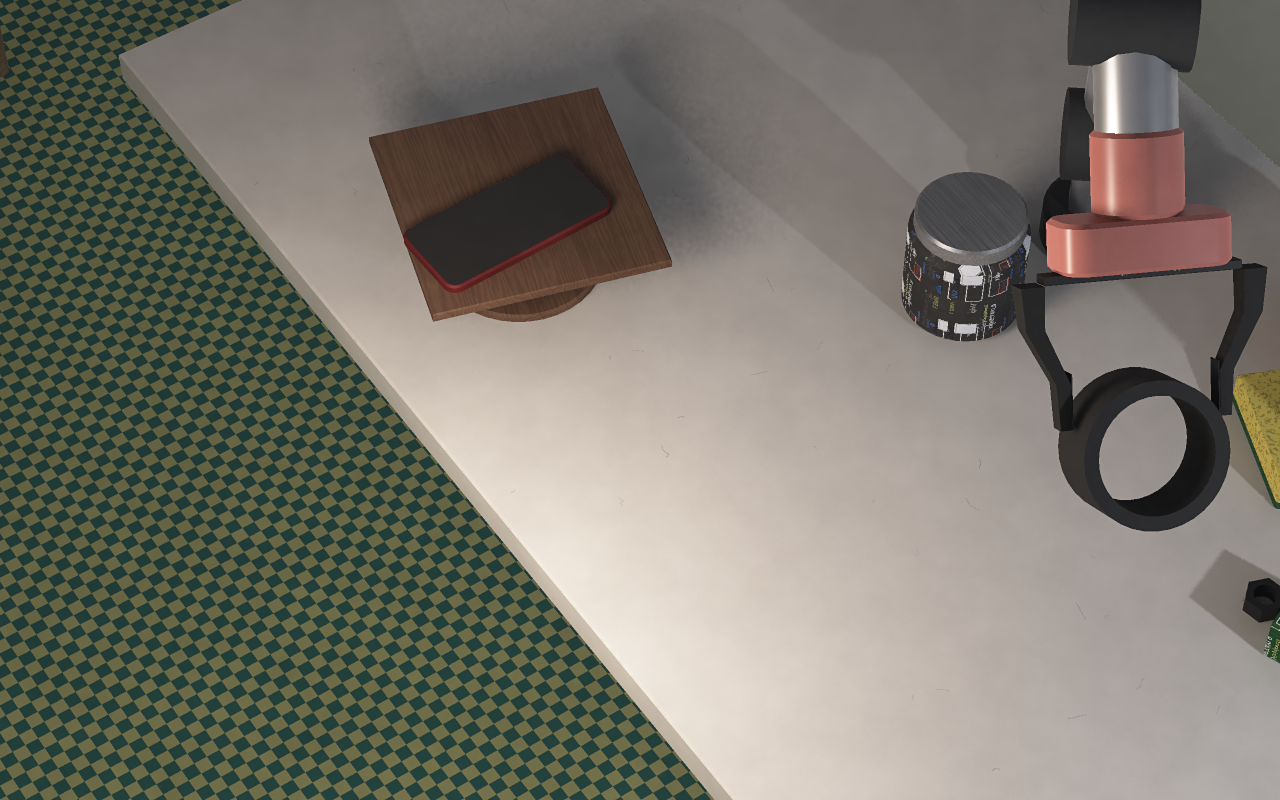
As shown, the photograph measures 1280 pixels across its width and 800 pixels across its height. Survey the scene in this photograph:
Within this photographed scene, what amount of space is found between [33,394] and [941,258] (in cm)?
139.4

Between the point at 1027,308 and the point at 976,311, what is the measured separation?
0.35 m

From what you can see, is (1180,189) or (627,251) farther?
(627,251)

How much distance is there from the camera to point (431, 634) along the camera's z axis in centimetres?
309.6

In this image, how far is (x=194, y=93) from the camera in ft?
7.96

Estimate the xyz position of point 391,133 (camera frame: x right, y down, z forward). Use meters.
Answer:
(-0.186, -0.199, 2.300)

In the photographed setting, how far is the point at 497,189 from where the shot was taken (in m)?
2.25

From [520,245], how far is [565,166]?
0.09 m

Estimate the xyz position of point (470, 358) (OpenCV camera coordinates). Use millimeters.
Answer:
(-124, -30, 2252)

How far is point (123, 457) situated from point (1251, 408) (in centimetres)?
143.5

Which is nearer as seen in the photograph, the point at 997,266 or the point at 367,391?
the point at 997,266

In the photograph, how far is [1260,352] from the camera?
2258mm

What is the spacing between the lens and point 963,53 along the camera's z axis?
245.6 centimetres

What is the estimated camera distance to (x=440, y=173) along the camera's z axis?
7.460ft

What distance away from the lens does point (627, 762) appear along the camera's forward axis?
9.843 ft

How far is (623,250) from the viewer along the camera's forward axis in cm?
222.6

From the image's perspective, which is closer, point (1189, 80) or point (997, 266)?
point (997, 266)
